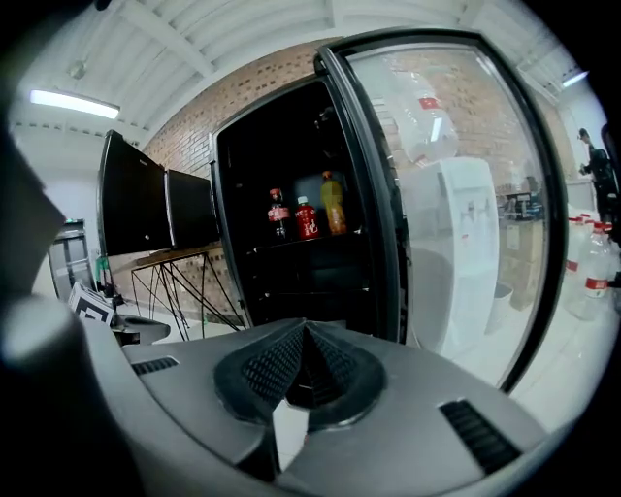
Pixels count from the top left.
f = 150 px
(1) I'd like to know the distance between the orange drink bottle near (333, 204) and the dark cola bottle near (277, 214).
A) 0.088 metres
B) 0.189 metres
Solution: B)
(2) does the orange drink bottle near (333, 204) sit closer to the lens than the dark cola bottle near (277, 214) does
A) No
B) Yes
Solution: A)
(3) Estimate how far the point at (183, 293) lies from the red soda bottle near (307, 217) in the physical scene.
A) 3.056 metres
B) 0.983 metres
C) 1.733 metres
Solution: C)
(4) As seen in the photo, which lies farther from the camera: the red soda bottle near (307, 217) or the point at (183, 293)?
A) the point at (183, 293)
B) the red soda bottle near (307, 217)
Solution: A)
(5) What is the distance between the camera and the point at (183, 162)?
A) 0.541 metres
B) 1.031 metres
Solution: B)
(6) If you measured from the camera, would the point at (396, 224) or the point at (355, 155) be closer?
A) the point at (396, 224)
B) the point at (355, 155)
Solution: A)
